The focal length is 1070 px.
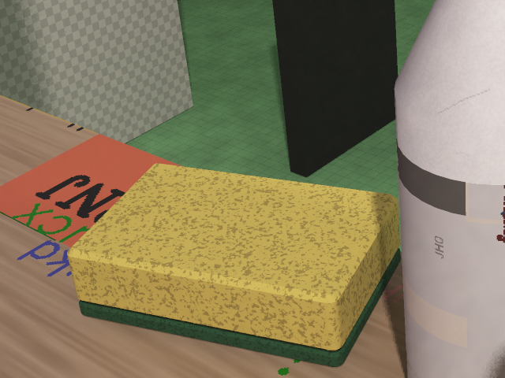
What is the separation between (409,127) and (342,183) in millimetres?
1385

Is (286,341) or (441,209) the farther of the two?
(286,341)

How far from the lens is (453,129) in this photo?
0.873 feet

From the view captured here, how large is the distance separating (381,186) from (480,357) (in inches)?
53.16

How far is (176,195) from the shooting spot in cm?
40.3

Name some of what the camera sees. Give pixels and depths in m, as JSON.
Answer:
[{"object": "sponge", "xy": [241, 261], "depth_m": 0.361}]

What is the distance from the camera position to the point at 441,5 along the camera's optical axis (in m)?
0.270

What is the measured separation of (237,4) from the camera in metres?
2.379

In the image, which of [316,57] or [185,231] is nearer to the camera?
[185,231]

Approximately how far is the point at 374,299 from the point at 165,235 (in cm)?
7.7

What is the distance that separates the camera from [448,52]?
266mm

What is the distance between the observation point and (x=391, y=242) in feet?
1.267

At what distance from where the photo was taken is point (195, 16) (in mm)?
2341

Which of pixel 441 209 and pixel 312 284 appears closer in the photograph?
pixel 441 209

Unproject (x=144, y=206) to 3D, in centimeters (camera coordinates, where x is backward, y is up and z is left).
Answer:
(-39.9, -0.7, 4.0)

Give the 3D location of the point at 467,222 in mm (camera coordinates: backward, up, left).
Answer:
(-278, -9, -56)

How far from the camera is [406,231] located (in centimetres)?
30.0

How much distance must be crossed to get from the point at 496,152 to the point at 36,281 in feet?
0.702
